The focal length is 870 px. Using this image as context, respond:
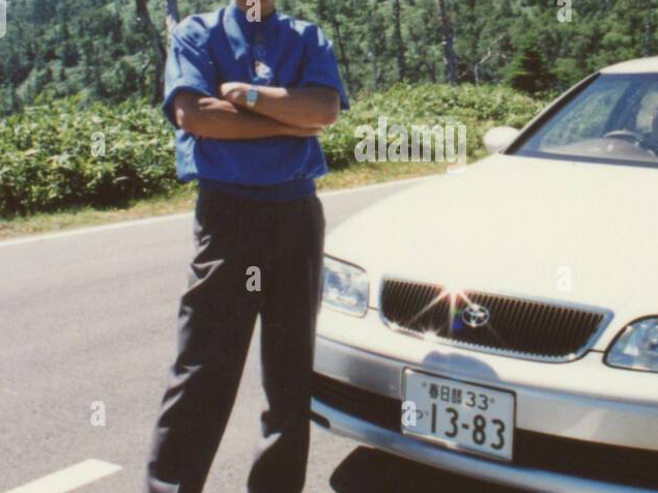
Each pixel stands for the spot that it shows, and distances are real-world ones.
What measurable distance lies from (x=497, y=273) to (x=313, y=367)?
71 centimetres

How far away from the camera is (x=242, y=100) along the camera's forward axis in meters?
2.55

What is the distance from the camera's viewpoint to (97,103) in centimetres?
1327

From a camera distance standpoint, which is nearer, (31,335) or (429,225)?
(429,225)

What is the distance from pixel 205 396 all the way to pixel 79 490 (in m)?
1.00

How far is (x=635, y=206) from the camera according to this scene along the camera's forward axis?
3204 millimetres

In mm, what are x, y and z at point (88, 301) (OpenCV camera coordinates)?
(-1617, 368, 6145)

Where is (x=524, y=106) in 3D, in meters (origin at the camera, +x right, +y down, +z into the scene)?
(5.54, -3.97, 24.20)

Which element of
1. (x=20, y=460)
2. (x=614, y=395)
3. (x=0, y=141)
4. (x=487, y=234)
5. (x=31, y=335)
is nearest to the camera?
(x=614, y=395)

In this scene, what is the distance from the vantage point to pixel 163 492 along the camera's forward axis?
8.76ft

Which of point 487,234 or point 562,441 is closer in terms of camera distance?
point 562,441

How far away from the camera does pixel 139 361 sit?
487 centimetres

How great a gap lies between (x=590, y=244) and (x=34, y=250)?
20.3 ft

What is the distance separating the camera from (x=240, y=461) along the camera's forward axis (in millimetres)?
3619

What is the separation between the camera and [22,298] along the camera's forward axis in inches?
247

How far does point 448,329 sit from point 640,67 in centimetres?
237

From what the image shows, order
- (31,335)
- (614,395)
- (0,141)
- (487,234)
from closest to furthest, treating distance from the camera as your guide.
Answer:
(614,395)
(487,234)
(31,335)
(0,141)

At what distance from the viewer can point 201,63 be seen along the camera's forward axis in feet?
8.69

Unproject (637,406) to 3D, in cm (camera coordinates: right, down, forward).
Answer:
(87, 45, 242)

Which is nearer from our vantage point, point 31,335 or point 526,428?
point 526,428

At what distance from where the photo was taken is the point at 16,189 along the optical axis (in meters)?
9.90

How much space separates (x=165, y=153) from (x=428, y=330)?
30.0ft

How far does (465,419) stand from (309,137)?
1.00 meters
